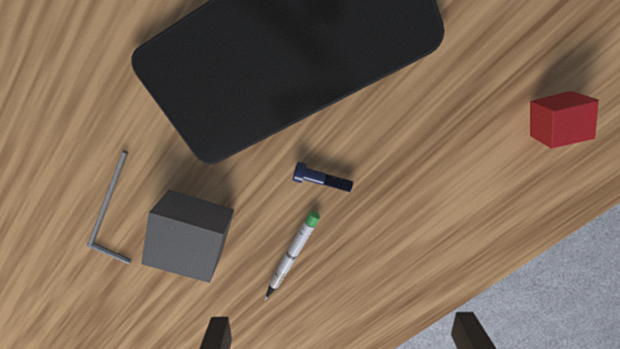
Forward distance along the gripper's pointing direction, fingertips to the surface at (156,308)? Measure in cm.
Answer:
roughly 12.0 cm
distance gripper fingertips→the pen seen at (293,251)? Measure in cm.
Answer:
roughly 12.0 cm
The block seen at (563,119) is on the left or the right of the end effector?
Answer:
right
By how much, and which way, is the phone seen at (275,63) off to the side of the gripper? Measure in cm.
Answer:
left by 2.7 cm
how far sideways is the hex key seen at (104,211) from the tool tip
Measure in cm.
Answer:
left by 14.8 cm
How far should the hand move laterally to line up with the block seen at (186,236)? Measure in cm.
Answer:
left by 8.3 cm
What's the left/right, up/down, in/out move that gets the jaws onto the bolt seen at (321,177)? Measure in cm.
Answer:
left by 0.3 cm, up by 0.5 cm and forward by 10.2 cm
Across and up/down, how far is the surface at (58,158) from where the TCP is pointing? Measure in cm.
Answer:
left by 16.8 cm and up by 1.1 cm
